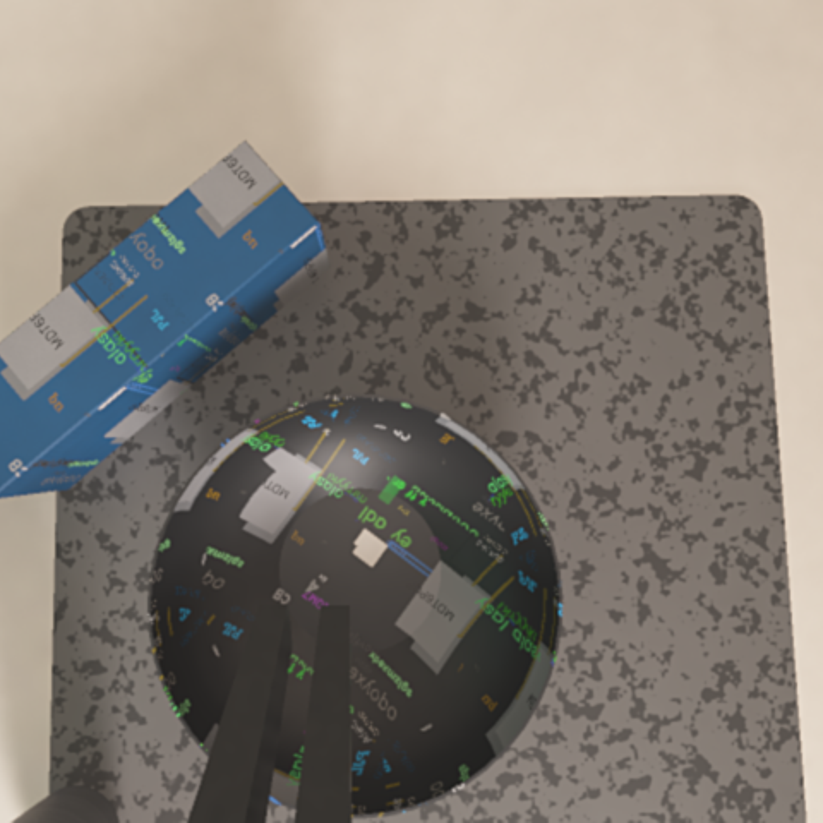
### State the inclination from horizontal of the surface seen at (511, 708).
78 degrees.

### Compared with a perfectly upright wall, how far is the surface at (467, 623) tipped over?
53 degrees.

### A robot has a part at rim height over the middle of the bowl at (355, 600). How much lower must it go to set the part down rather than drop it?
2 inches.

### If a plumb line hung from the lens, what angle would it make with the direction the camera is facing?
5 degrees.

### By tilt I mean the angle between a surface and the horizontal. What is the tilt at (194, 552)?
58 degrees.

